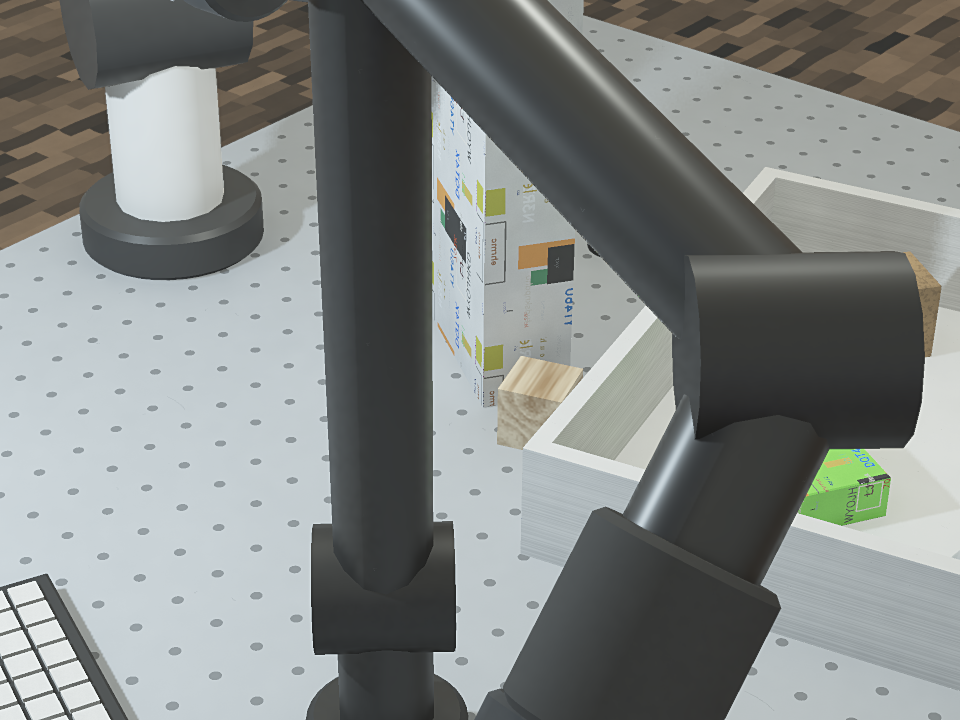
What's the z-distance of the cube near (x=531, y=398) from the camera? about 48.3 inches
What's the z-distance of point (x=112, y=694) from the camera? about 40.7 inches
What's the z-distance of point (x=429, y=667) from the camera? about 38.0 inches
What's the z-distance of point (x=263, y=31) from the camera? about 140.6 inches
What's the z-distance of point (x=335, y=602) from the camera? about 36.2 inches
